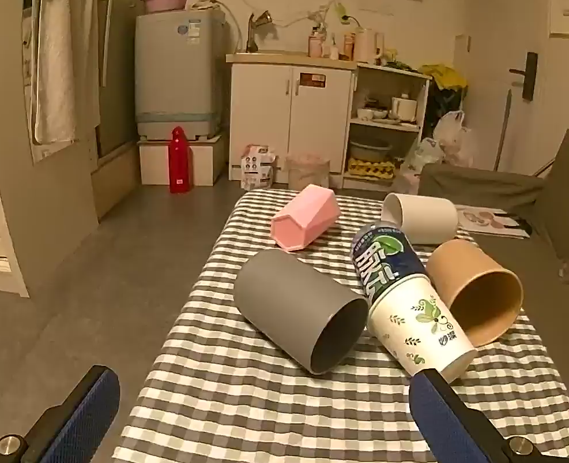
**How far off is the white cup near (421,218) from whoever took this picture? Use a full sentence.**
The white cup near (421,218) lies at roughly 45.7 cm from the camera.

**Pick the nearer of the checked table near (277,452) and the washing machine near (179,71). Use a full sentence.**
In the depth comparison of the checked table near (277,452) and the washing machine near (179,71), the closer one is the checked table.

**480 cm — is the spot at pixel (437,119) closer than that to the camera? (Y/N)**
Y

